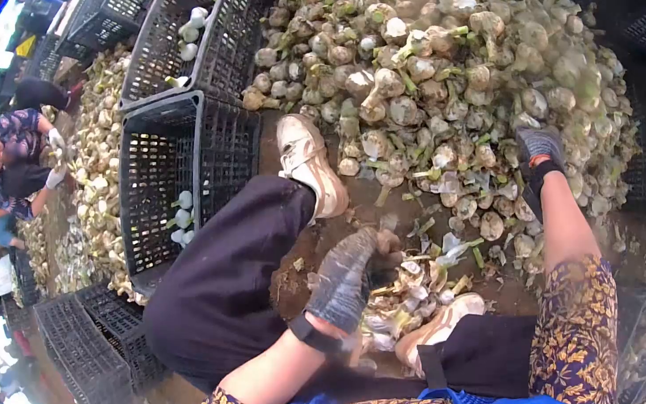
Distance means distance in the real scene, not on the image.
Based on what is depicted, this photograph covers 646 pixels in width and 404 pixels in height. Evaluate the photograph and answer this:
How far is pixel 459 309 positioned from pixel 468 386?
0.24 meters

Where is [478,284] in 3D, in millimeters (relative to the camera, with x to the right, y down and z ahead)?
(366, 191, 550)

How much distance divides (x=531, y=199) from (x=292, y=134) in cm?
45.4

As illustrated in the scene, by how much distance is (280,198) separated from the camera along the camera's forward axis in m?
0.46

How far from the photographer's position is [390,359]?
0.62 m

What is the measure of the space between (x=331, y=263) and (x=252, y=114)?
1.564 feet

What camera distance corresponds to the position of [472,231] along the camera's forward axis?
0.55 m

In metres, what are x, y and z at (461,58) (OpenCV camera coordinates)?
(0.258, -0.290, 0.431)

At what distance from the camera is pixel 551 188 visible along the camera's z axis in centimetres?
25.4

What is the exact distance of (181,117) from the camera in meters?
0.59

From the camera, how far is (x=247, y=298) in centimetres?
33.5

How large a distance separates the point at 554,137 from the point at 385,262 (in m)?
0.32

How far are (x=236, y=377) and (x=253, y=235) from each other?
199mm

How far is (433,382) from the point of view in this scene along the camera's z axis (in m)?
0.30

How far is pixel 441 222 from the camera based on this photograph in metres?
0.56

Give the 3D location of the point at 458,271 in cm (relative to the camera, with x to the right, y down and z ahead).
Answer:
(31.4, 16.0, 56.6)

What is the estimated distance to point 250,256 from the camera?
0.37m

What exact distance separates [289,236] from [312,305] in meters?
0.19
